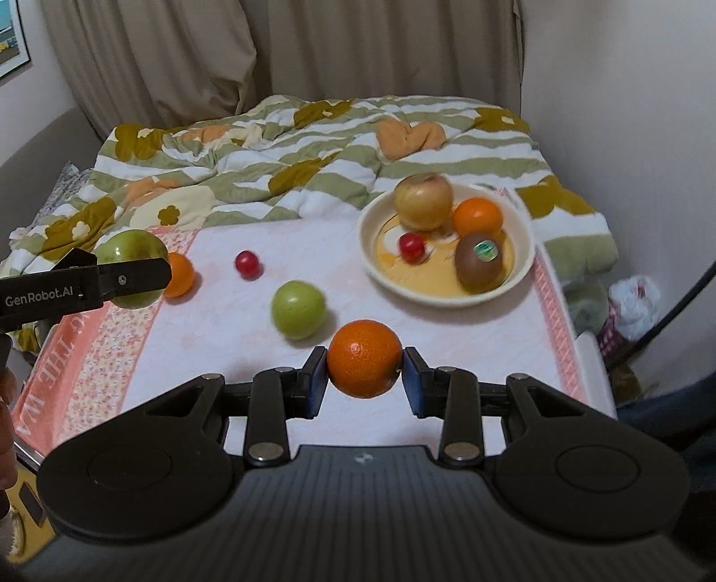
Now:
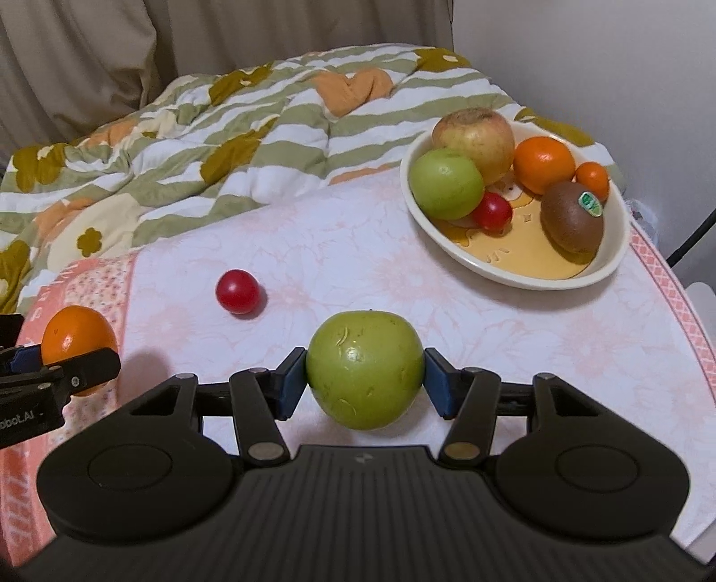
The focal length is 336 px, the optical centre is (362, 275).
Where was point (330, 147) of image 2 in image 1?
[375, 184]
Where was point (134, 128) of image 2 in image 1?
[225, 132]
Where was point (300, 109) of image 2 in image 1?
[358, 148]
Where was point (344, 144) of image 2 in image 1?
[387, 185]
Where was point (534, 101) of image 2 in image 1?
[575, 170]
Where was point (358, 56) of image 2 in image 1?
[428, 106]
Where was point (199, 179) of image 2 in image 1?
[266, 189]
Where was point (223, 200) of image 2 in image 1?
[277, 210]
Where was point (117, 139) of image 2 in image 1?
[209, 139]
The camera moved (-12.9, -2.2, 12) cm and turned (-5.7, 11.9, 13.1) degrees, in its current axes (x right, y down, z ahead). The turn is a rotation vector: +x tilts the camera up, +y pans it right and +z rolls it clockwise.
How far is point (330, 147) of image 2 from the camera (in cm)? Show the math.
In image 1: (375, 184)
Lens distortion: too large to triangulate
Depth ≈ 66.5 cm
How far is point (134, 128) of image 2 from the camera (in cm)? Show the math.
In image 1: (225, 132)
Lens distortion: too large to triangulate
Depth ≈ 77.0 cm
